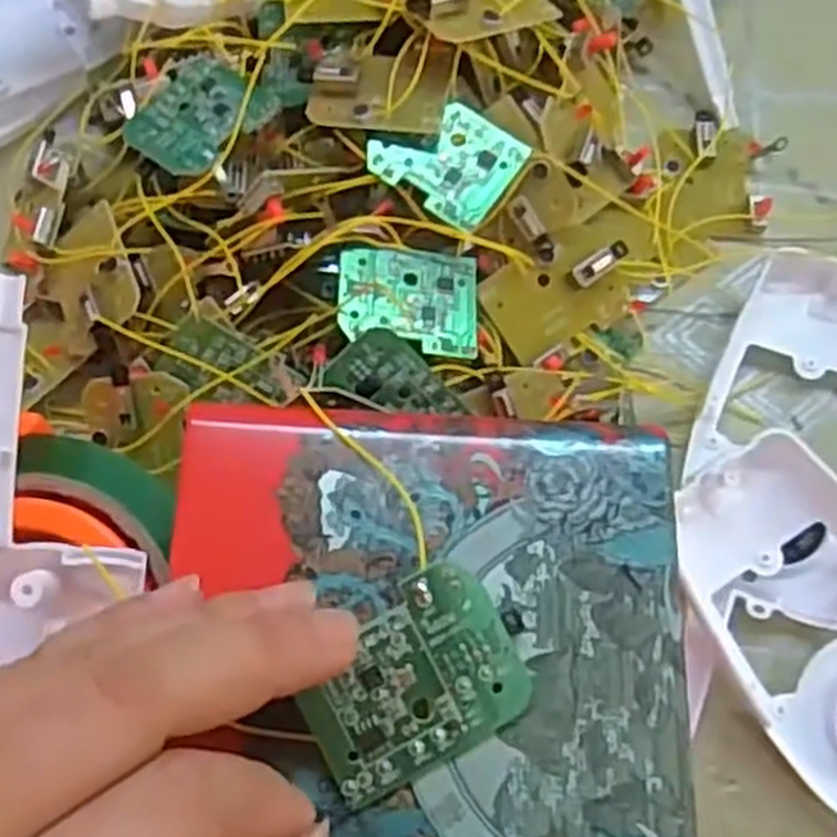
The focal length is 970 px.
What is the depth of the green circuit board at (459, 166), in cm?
29.3
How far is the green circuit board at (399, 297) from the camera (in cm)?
28.8
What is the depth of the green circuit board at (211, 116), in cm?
30.4
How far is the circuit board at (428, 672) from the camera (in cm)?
18.7
